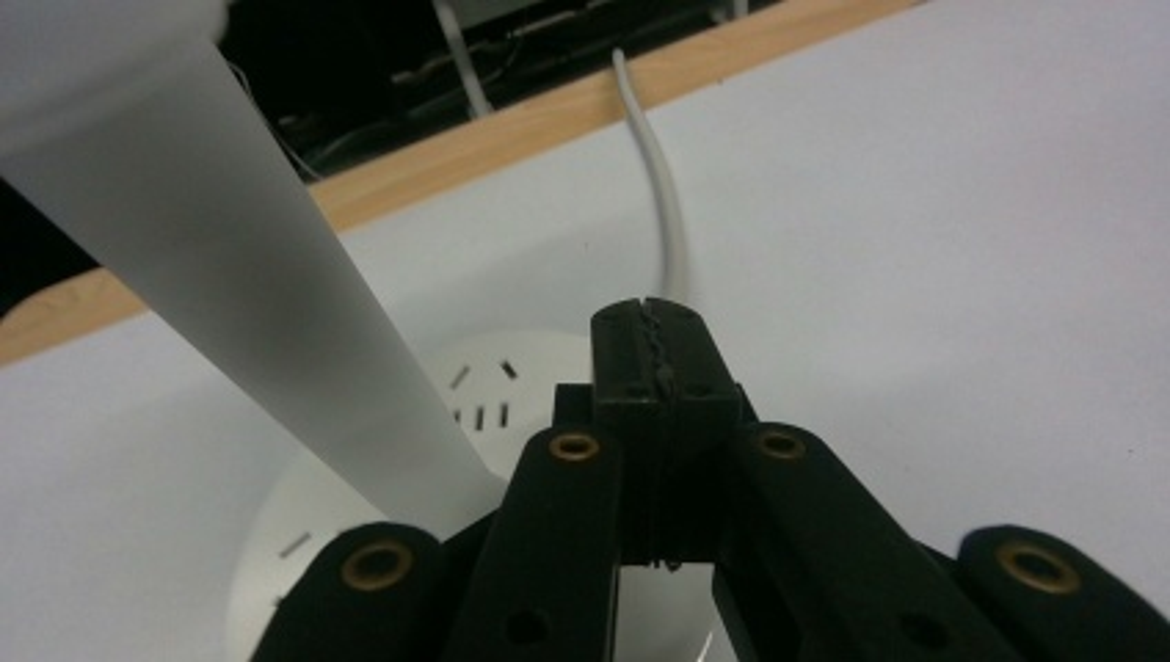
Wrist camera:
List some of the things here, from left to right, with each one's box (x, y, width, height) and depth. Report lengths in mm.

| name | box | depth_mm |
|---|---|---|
| white round power strip | [226, 331, 489, 331] | 154 |
| white power cord | [613, 50, 77, 253] | 207 |

